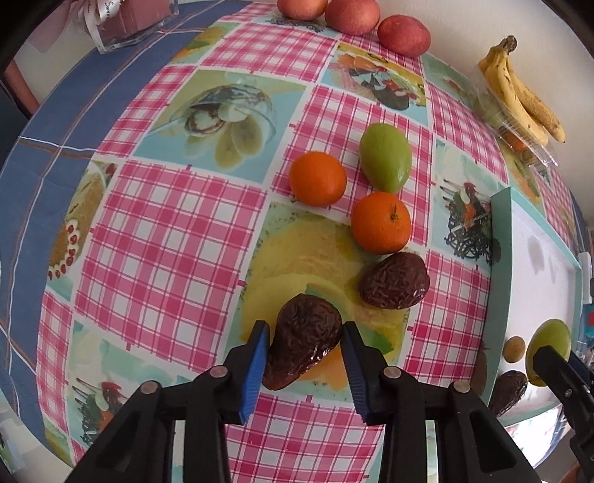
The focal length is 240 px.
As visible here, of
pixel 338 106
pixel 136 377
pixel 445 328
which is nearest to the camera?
pixel 136 377

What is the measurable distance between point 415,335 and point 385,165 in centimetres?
11.9

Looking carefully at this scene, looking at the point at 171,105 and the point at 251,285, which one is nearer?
the point at 251,285

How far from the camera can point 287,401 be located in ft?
0.40

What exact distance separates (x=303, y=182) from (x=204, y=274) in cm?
8.1

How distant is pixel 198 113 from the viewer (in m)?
0.17

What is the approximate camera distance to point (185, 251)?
0.14 metres

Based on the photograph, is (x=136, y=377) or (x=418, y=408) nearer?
(x=418, y=408)

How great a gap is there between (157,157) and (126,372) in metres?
0.16

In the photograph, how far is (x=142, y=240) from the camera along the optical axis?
13.5 centimetres

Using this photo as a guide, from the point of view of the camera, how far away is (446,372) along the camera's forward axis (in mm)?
139

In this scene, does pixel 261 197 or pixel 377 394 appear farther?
pixel 261 197

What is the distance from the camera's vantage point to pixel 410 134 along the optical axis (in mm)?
187

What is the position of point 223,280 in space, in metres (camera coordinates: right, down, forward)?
(-0.044, 0.023, 0.136)

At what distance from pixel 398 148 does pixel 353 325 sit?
0.12 meters

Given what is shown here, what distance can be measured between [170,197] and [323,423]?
0.595ft

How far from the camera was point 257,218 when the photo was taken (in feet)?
0.49

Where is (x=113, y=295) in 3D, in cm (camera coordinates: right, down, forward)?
(-12.4, 3.2, 12.2)

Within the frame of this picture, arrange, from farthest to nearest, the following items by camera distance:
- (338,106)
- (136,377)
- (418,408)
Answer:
(338,106), (136,377), (418,408)

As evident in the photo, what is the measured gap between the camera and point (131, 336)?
11.7cm

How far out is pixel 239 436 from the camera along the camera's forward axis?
0.360ft

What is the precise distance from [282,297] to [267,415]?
0.253 ft

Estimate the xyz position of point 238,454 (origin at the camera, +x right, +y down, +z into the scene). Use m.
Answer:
(-0.040, 0.137, 0.104)
